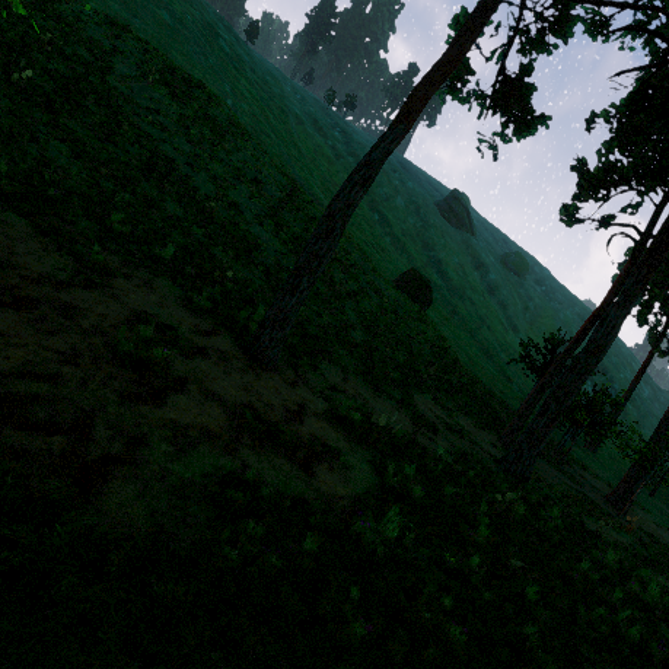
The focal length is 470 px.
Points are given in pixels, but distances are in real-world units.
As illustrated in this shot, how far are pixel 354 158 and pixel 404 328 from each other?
2290 inches

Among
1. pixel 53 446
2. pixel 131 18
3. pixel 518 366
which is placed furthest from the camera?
pixel 518 366

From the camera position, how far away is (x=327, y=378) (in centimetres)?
1374

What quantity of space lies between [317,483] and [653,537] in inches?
995

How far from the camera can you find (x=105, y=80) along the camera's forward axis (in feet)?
74.7

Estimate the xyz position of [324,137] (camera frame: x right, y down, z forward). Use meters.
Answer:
(-1.36, -31.56, 79.88)

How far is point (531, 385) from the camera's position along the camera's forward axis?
62524mm

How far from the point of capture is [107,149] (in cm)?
1729

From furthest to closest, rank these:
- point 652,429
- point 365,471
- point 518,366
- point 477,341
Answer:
point 652,429, point 518,366, point 477,341, point 365,471

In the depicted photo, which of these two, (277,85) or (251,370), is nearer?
(251,370)

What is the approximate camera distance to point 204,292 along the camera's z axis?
11538 millimetres

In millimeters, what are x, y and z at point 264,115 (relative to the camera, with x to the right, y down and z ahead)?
(-7140, -22566, 51913)

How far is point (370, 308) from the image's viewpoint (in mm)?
27469

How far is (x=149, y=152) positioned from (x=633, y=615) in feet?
70.6

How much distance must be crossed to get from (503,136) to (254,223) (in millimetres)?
12818

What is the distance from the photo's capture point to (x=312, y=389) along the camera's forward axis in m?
11.5

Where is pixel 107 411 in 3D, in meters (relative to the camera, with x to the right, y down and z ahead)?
(-2.30, 0.82, 4.81)

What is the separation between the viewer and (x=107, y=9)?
3307 centimetres

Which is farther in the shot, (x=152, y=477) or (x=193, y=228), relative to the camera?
(x=193, y=228)

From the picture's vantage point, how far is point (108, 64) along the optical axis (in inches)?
985

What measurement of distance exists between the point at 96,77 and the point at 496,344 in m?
55.3

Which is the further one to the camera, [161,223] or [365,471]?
[161,223]

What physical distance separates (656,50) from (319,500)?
68.3ft
